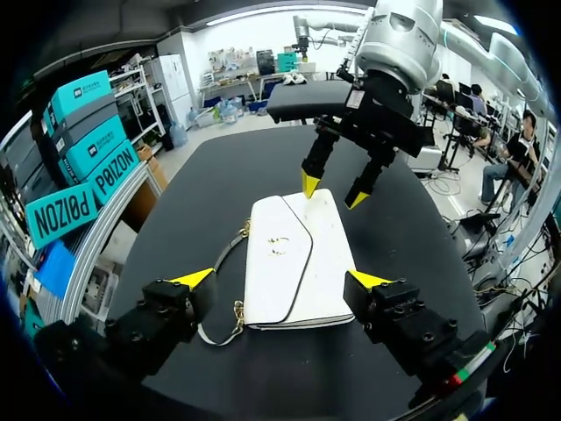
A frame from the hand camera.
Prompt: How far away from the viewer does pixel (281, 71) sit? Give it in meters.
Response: About 3.414 m

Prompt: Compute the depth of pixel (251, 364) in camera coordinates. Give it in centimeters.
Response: About 17.4 cm

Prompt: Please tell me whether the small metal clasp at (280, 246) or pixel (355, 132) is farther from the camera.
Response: The small metal clasp at (280, 246)

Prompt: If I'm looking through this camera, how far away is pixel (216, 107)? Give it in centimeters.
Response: About 340.9 cm

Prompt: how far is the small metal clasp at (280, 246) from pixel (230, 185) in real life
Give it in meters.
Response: About 0.263 m

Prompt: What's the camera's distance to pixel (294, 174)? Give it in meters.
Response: About 0.452 m

